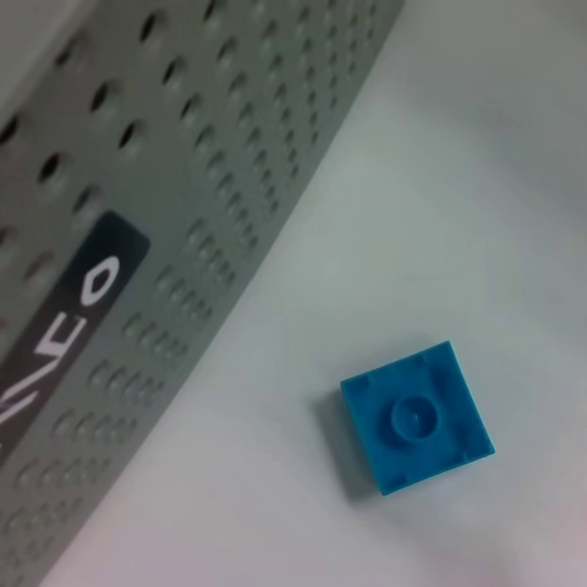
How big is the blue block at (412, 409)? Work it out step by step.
Physical span ≈ 3.1 cm
Edge pixels: (395, 362), (437, 473)
Span in pixels = √((437 − 395)² + (473 − 362)²) = 119 px
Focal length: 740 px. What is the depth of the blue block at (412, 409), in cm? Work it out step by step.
Depth = focal length × physical span ÷ span in pixels = 740 × 3.1 ÷ 119 = 19.3 cm
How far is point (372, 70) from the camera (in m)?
0.23
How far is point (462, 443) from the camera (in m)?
0.20
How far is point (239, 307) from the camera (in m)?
0.21
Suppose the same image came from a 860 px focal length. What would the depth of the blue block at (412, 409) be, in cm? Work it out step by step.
Depth = focal length × physical span ÷ span in pixels = 860 × 3.1 ÷ 119 = 22.4 cm
